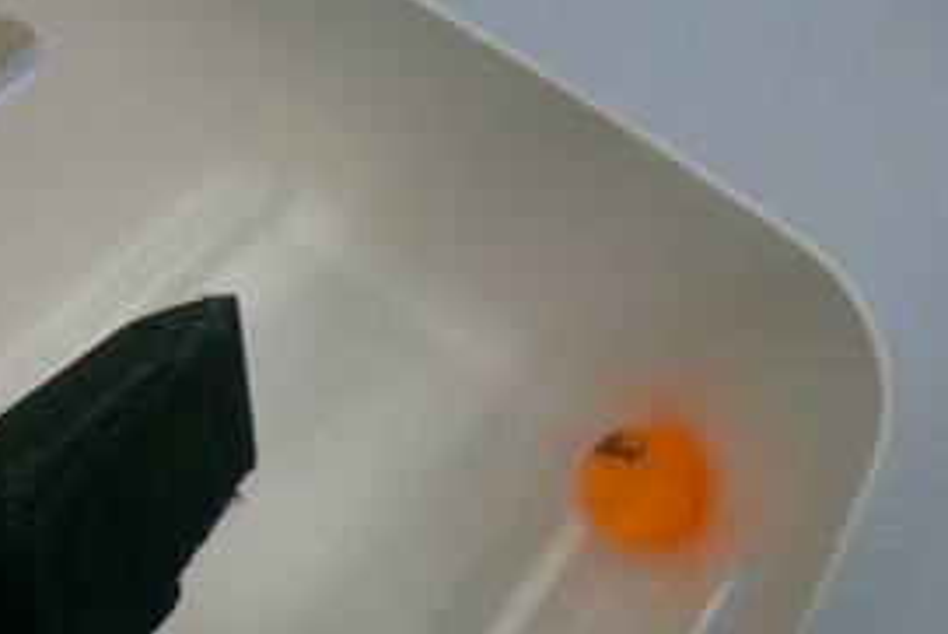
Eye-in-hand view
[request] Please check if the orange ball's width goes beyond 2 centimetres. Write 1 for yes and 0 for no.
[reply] 1
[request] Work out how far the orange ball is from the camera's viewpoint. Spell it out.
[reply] twenty-five centimetres
